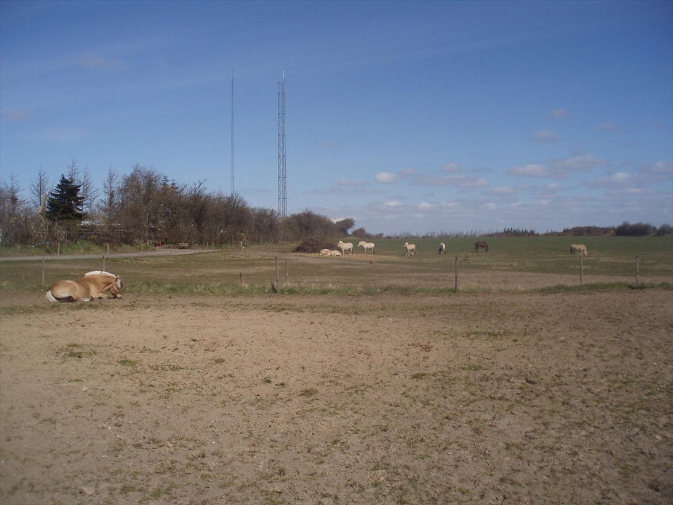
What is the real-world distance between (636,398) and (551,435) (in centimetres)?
204

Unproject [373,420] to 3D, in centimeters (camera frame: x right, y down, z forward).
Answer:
(41, 190, 632)

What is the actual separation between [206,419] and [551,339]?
24.5 ft

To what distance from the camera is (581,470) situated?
197 inches

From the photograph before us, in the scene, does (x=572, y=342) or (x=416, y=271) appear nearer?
(x=572, y=342)

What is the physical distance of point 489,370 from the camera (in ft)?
28.1

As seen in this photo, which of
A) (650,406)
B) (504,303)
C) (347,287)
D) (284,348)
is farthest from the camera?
(347,287)

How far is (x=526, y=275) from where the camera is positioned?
30.3 m

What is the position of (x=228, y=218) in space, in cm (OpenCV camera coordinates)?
(-1387, -438, 7119)

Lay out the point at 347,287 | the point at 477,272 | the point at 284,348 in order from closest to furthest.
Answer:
the point at 284,348 → the point at 347,287 → the point at 477,272

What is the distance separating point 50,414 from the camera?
6125 millimetres

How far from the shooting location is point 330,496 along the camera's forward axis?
448 centimetres

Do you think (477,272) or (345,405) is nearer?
(345,405)

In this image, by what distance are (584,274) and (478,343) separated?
23.4 meters

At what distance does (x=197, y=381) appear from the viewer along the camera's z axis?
7730 millimetres

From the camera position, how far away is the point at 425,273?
31891 mm

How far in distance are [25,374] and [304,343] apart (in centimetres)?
455

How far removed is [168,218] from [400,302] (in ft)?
160

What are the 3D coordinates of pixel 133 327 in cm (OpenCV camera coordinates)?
(-408, 151, 1119)

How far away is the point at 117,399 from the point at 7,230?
37662 mm

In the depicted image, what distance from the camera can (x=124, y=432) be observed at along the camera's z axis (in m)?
5.72

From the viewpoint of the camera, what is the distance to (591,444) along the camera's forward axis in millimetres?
5598

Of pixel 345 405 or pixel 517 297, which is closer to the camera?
pixel 345 405
